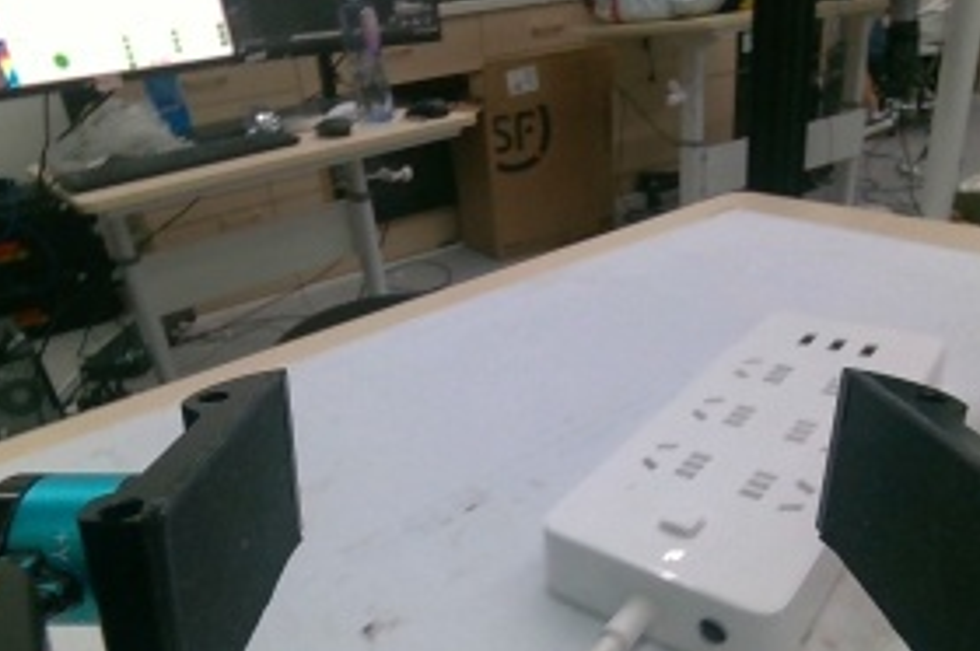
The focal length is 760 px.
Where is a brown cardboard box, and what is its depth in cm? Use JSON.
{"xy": [533, 155], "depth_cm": 261.2}
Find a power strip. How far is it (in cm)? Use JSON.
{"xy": [680, 530], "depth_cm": 25.2}
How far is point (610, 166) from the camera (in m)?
2.785
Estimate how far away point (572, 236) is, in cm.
282.1
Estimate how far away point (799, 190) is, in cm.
145.8
